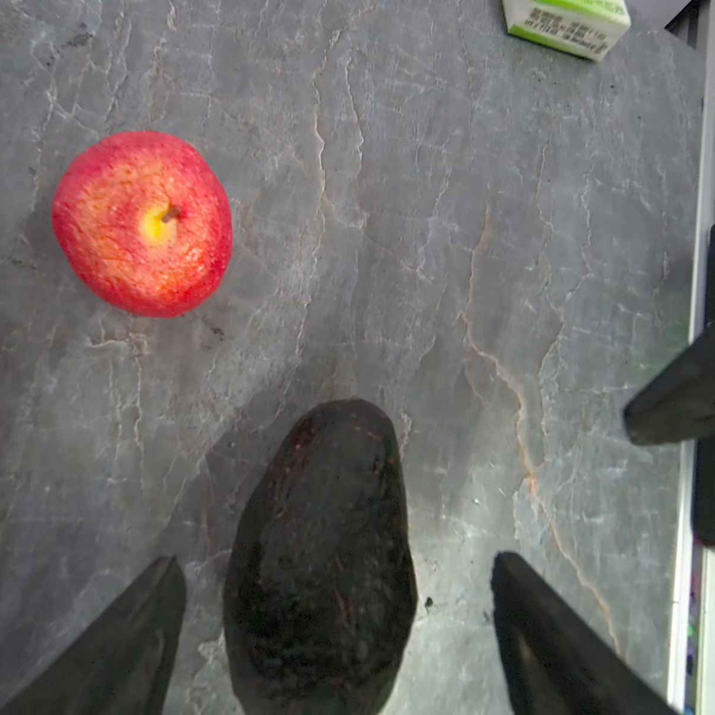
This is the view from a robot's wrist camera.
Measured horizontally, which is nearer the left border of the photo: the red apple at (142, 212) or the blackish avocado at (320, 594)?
the red apple
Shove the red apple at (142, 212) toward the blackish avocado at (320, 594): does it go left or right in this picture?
right
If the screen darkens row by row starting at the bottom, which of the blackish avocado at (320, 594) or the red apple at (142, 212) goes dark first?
the blackish avocado
